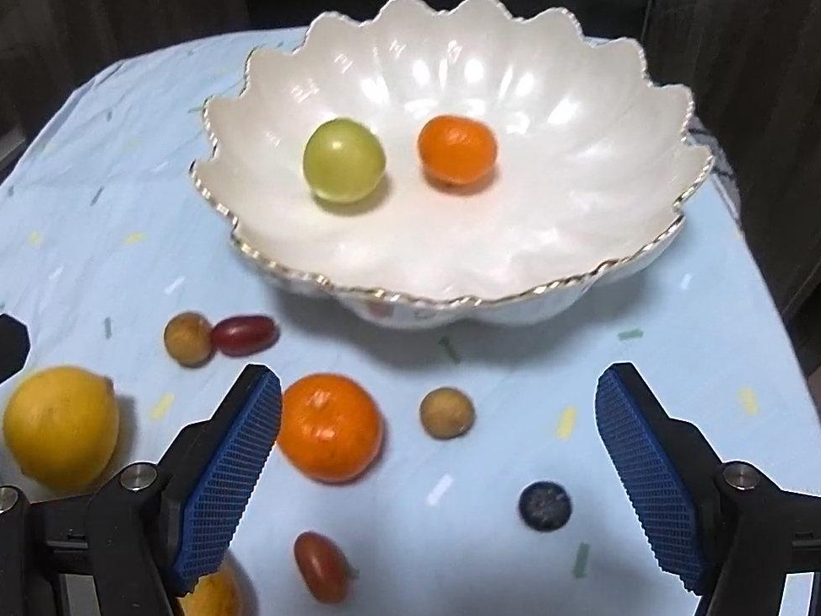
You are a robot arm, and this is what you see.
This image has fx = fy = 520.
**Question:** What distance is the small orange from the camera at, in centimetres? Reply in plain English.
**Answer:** Close to 29.0 centimetres.

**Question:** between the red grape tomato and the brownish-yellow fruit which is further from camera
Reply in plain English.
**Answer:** The red grape tomato lies farther out.

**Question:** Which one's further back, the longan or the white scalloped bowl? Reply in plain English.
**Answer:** The white scalloped bowl.

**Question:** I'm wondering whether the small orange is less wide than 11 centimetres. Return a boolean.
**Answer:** true

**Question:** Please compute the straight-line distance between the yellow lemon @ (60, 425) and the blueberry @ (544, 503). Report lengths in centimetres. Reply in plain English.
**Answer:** Just about 20.1 centimetres.

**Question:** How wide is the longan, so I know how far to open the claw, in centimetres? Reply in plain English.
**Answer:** I'd put it at 2.3 centimetres.

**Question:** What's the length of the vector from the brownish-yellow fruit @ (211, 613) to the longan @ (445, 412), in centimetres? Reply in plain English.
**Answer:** My estimate is 12.5 centimetres.

